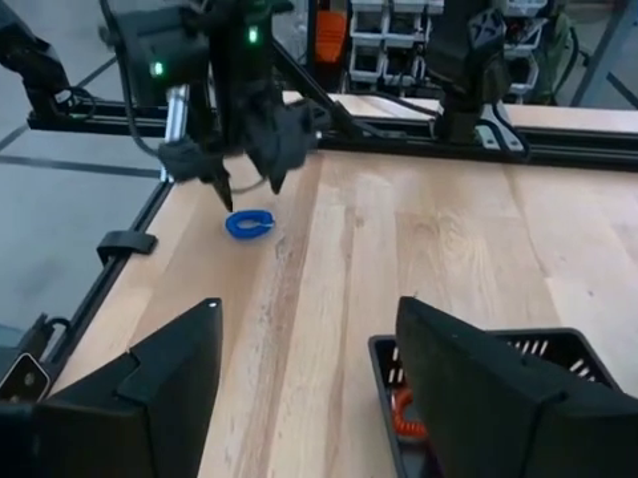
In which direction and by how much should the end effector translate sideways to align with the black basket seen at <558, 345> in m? right: 0.203
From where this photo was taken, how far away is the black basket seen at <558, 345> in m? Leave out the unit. 0.312
